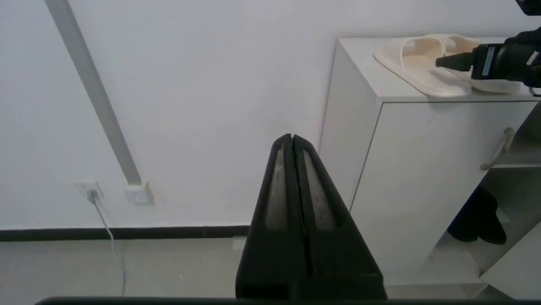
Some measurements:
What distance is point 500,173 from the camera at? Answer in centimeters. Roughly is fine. ~76 centimeters
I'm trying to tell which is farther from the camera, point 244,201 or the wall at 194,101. point 244,201
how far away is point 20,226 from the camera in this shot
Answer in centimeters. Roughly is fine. ~101 centimeters
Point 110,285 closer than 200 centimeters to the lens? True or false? true
